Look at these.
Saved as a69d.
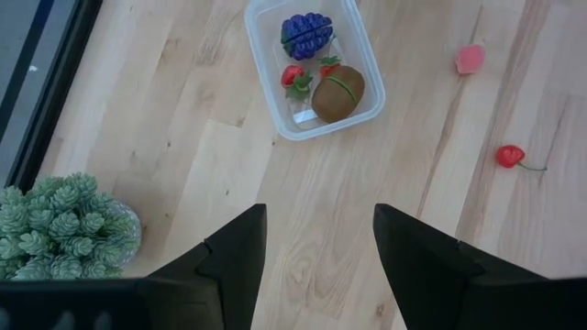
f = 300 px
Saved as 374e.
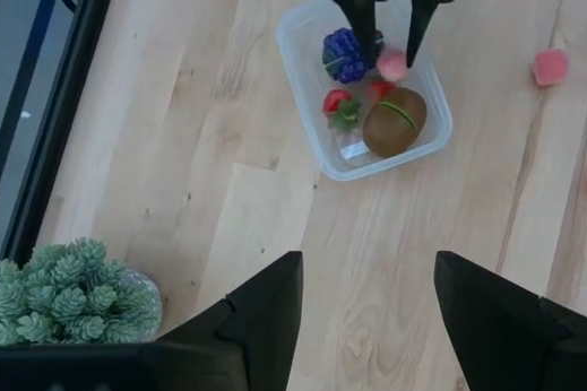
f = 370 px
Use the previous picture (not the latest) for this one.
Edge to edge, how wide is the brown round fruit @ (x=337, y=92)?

48 millimetres

